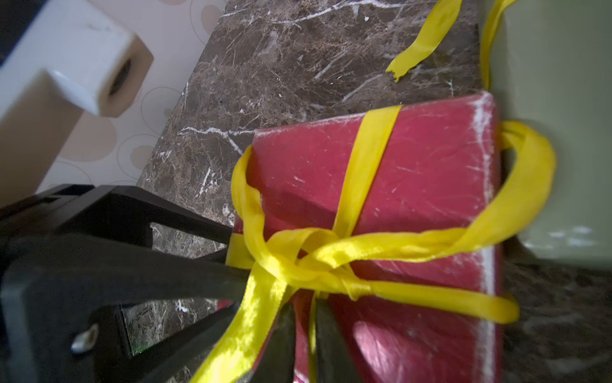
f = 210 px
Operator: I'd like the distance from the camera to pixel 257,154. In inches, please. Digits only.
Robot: 5.7
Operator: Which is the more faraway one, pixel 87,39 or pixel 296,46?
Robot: pixel 296,46
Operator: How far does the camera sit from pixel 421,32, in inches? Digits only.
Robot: 7.4
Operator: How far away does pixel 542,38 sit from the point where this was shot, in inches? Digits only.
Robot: 3.5
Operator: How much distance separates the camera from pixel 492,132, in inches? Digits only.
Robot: 3.1
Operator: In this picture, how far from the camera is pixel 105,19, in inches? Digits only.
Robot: 2.7
